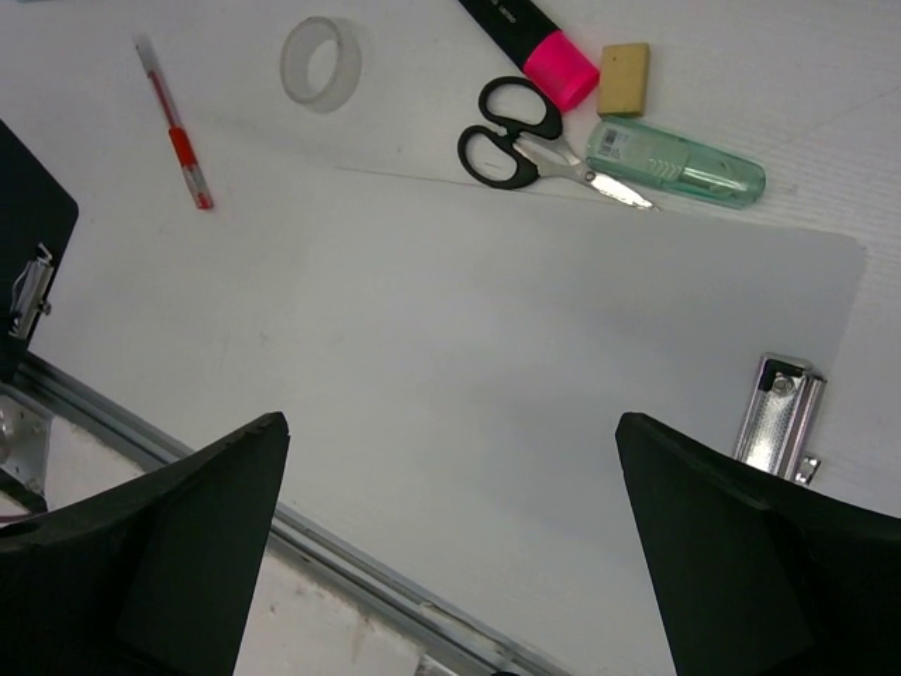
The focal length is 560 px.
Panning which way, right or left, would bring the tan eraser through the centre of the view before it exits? right
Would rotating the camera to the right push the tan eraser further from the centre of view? no
